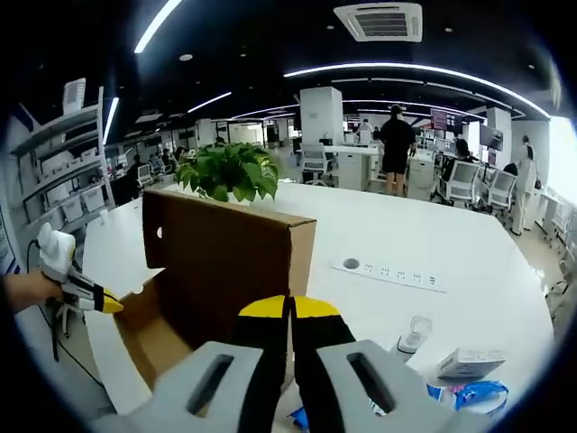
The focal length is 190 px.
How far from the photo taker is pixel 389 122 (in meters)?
2.092

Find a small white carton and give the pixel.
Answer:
[469,363]

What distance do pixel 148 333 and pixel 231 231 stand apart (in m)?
0.317

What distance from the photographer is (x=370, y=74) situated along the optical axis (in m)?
3.494

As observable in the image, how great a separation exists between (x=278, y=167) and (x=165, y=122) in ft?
21.899

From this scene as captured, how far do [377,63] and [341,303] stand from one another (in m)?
4.183

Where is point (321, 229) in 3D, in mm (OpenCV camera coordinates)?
(103, 52, 603)

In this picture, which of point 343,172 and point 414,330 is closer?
point 414,330

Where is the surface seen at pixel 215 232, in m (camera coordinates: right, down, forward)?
(-0.082, 0.021, 0.198)

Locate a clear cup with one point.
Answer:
(415, 334)

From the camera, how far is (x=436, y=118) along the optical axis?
6.519 ft

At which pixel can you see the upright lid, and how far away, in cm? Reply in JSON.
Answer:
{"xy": [230, 256], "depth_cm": 18.9}

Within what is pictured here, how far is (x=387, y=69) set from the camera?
9.935 ft

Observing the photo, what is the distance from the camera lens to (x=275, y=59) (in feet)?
9.387

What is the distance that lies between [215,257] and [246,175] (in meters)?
0.425

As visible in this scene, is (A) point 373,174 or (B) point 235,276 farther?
(A) point 373,174

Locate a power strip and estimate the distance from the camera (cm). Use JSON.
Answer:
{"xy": [392, 273], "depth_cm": 37.9}

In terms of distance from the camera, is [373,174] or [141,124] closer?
[373,174]

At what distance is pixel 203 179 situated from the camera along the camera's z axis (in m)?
0.568

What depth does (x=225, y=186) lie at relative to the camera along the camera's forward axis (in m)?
0.565

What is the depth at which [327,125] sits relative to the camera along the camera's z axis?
497.4cm
